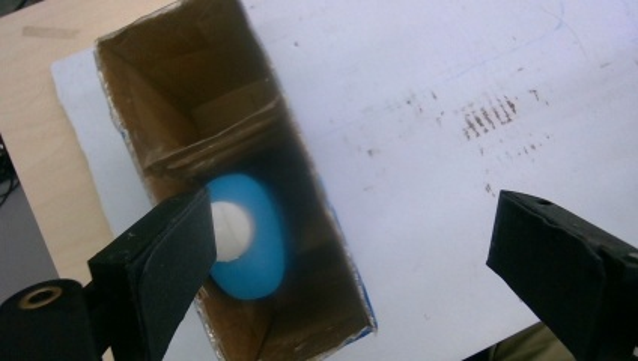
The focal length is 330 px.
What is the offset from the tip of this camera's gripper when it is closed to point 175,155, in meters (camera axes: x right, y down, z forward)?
(-0.105, -0.024, 0.102)

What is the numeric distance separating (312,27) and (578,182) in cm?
36.6

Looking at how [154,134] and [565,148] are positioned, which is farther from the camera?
[565,148]

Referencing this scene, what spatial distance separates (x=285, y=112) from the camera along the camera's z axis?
215mm

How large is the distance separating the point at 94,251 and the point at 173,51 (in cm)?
26.3

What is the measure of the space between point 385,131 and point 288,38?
16.0 centimetres

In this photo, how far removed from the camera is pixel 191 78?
1.026 ft

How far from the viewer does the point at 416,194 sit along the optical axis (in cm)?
37.7

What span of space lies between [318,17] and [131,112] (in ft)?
0.844

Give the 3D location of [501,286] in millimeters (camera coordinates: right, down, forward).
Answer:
(210, 122, 373)

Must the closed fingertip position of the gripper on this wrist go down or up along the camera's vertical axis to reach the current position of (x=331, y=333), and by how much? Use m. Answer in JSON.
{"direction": "down", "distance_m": 0.099}

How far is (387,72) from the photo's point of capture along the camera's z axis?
1.270 ft

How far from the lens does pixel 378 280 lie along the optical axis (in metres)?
0.369

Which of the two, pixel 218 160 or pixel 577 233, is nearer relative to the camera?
pixel 577 233

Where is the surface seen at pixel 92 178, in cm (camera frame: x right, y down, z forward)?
(-26.5, -0.3, 37.9)

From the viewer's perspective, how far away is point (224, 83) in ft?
1.142

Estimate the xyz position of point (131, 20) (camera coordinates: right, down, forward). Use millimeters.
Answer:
(-224, -192, 387)

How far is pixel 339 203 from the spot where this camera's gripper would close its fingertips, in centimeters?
26.1

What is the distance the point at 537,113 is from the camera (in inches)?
15.30

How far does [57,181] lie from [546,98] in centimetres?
59.1

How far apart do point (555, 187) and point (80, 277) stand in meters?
0.568

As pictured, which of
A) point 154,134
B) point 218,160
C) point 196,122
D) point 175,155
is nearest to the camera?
point 175,155

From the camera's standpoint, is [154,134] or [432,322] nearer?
[154,134]

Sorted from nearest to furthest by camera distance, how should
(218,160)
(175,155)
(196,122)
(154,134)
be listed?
(175,155)
(154,134)
(218,160)
(196,122)

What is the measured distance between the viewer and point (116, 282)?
0.196ft

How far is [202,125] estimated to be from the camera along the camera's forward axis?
368 mm

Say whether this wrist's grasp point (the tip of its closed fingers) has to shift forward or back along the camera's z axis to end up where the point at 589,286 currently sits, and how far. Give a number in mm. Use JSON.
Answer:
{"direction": "back", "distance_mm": 50}
